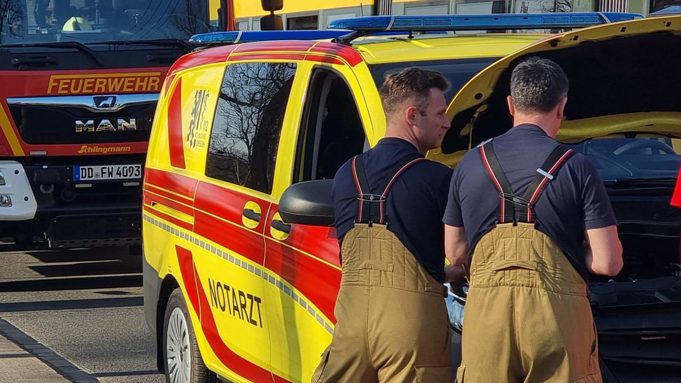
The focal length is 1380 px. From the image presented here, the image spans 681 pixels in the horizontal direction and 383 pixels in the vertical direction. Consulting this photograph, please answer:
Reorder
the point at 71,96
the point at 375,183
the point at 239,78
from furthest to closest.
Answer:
the point at 71,96, the point at 239,78, the point at 375,183

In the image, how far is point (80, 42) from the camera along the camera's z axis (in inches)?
403

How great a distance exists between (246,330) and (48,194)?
4995mm

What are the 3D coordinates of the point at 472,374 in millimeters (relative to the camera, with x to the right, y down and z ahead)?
(369, 513, 3909)

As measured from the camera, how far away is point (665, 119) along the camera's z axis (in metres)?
5.17

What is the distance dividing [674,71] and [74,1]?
20.8 ft

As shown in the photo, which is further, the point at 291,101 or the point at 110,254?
the point at 110,254

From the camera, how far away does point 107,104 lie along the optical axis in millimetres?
10335

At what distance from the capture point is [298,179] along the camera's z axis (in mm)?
5325

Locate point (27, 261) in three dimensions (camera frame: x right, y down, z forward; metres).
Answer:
(-2.97, 0.67, 12.97)

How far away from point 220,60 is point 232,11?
4.61 meters

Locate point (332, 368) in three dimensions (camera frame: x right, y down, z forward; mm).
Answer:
(-23, 545, 4256)

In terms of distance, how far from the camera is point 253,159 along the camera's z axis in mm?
5675

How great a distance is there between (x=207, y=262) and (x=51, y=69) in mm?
4507

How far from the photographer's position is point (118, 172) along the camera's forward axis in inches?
412

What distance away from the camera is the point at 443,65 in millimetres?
5220

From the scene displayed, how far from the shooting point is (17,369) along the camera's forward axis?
7.63 meters

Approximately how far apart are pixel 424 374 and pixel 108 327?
18.4 ft

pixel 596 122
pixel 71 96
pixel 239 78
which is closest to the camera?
pixel 596 122

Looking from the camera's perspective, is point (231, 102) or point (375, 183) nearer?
point (375, 183)

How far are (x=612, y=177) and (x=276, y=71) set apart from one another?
4.65 ft

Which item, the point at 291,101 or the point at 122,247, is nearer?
the point at 291,101

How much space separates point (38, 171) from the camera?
1019 cm
